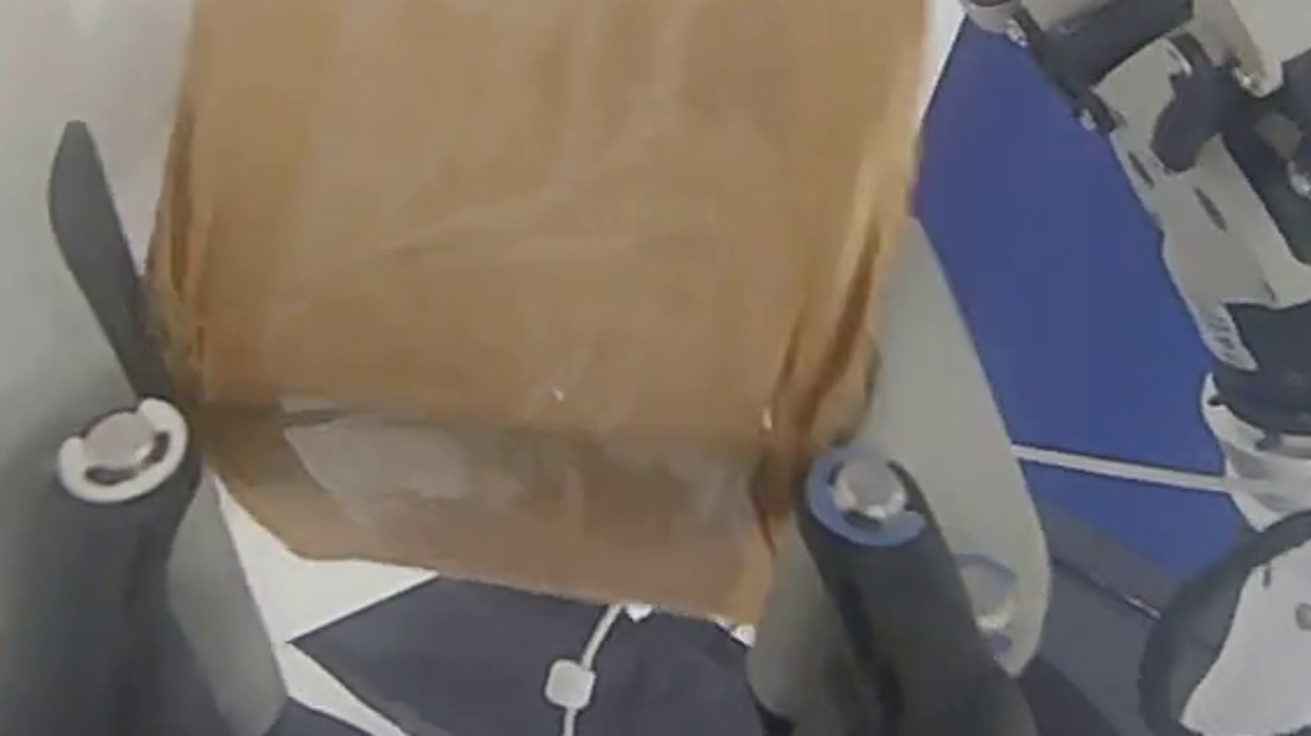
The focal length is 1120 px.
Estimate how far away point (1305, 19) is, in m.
0.19
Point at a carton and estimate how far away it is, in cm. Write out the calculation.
Position in the image: (533, 126)
Edge pixels: (172, 122), (905, 232)
Size in pixels = √((905 − 172)² + (232 − 122)²) = 741 px
True size ≈ 7.2 cm
Depth = focal length × true size / size in pixels = 1120 × 7.2 / 741 = 10.9 cm
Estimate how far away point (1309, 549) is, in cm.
22.6
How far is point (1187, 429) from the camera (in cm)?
52.4
